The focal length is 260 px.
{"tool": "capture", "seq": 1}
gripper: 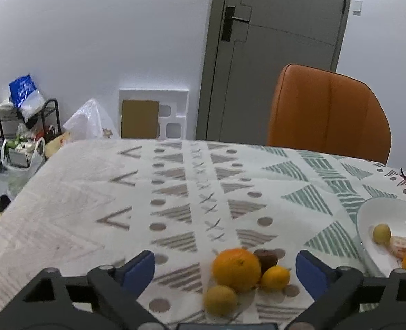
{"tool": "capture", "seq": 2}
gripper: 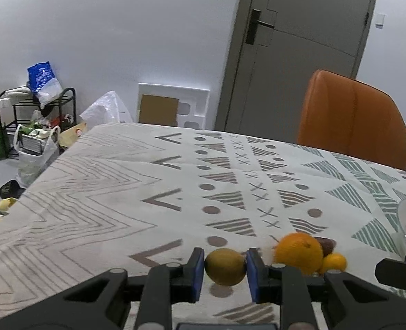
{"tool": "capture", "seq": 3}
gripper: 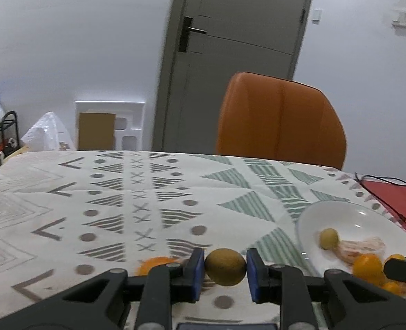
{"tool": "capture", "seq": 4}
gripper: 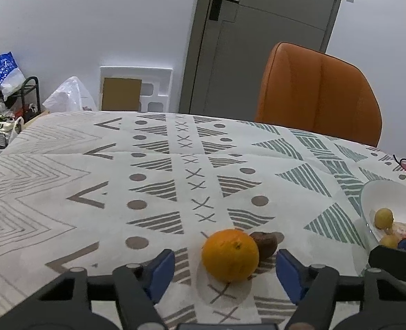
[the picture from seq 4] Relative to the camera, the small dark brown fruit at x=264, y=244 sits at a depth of 0.20 metres.
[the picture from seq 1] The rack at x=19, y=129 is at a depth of 1.45 metres.
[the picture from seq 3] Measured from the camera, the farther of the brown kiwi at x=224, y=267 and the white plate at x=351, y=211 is the white plate.
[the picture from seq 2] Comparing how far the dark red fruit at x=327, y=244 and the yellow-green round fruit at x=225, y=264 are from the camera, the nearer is the yellow-green round fruit.
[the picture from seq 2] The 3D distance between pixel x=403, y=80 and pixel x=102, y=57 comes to 1.82 metres.
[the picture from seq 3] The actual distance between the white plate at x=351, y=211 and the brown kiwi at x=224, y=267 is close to 0.28 metres.
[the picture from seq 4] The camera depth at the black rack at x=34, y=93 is 1.44 metres.
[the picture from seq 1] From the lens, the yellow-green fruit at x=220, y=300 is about 0.19 metres away.
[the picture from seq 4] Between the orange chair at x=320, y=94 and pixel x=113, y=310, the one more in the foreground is pixel x=113, y=310.
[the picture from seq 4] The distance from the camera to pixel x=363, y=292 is 0.07 metres.
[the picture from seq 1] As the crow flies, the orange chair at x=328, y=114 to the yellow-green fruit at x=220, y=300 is 0.73 metres.
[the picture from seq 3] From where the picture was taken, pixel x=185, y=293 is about 0.09 metres away.
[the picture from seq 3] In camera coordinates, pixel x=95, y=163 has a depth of 0.40 metres.
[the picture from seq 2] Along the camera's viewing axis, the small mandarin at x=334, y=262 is 0.20 metres out.
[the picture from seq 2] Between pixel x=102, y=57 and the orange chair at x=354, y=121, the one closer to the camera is the orange chair at x=354, y=121.
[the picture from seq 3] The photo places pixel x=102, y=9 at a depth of 1.28 metres.
